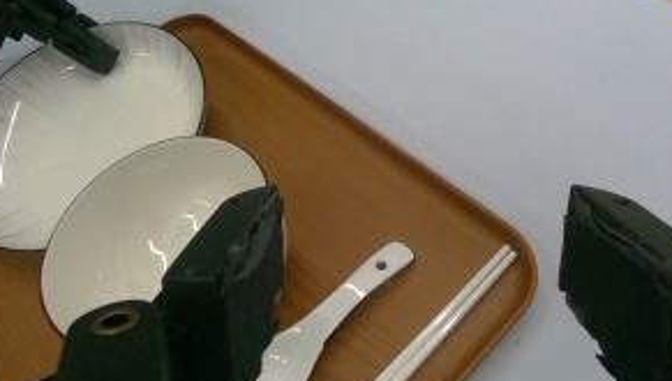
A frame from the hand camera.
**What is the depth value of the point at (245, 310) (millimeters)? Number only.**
77

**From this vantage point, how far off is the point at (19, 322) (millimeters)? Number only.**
312

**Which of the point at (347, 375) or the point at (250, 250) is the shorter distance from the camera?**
point at (250, 250)

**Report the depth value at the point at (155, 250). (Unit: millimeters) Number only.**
281

